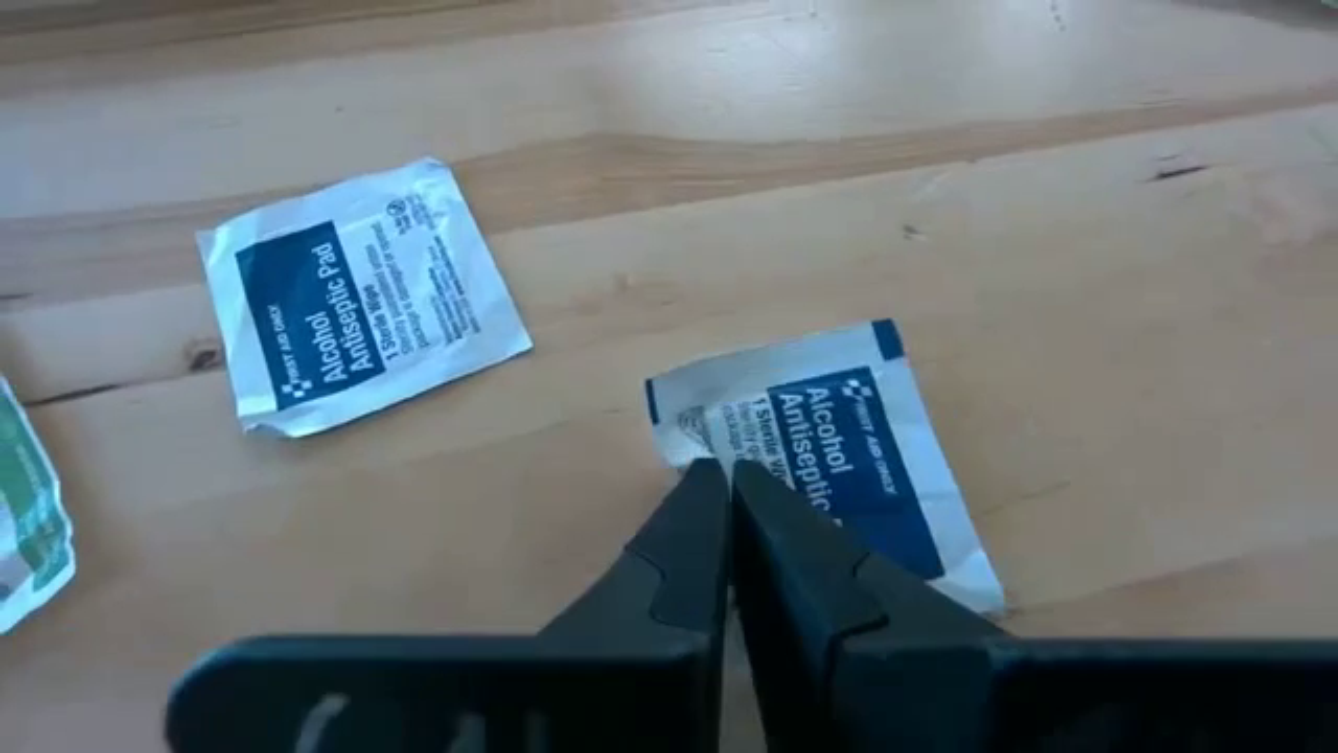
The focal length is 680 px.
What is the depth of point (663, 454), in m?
0.110
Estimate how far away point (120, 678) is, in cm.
9.6
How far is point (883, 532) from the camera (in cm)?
10.4
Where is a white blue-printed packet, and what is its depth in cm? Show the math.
Location: (364, 306)
Endpoints: (225, 344), (485, 246)
Span in pixels = sqrt((485 - 225)^2 + (344 - 246)^2) = 278 px
Actual span ≈ 4.8 cm
Depth = focal length * actual span / span in pixels = 680 * 4.8 / 278 = 11.7 cm
